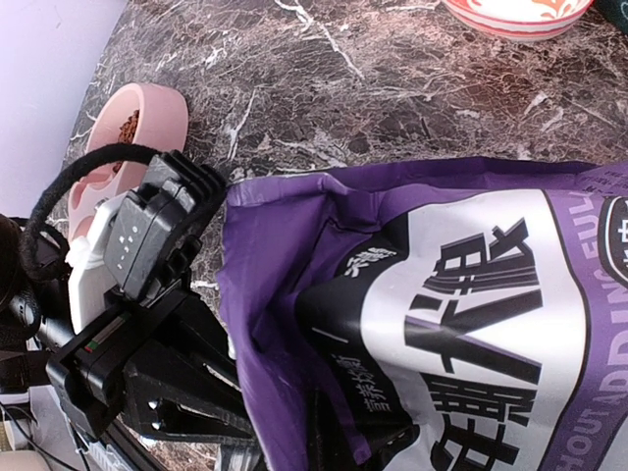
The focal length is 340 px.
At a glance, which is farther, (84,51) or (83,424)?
(84,51)

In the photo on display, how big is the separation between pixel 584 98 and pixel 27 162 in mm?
794

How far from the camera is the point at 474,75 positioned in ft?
0.641

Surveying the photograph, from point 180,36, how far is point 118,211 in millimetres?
393

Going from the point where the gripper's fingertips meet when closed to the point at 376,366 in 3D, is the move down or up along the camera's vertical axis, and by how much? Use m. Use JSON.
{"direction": "up", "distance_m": 0.019}

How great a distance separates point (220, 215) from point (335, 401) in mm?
225

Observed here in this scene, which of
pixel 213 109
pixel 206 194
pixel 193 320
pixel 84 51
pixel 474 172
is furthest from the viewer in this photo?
pixel 84 51

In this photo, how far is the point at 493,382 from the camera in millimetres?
63

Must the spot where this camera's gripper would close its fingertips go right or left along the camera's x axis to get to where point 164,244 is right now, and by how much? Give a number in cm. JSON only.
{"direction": "left", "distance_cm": 4.4}

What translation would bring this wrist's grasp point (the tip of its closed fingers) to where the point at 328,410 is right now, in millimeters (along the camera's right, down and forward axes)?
(6, -6, -14)

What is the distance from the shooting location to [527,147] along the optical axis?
0.175 m

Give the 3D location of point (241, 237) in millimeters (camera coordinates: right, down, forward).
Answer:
(-19, 1, 103)

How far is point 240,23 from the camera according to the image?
320 mm

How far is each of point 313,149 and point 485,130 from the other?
0.414 feet

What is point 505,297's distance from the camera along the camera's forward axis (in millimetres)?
65

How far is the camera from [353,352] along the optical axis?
81mm

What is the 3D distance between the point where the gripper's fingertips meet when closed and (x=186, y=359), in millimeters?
64

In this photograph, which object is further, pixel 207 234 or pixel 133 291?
pixel 207 234

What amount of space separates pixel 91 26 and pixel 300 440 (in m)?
0.809

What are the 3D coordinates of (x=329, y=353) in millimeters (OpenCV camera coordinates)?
(7, 32, 87)

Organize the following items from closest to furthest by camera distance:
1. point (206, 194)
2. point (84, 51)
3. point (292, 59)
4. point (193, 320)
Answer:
point (206, 194) < point (193, 320) < point (292, 59) < point (84, 51)

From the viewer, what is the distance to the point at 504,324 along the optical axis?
0.061 meters

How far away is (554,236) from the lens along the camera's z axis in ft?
0.216

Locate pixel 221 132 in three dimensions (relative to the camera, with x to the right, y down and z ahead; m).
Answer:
(-0.080, -0.098, 0.304)

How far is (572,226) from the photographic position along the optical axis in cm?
6.4

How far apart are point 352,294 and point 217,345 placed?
0.300 ft

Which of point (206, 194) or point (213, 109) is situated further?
point (213, 109)
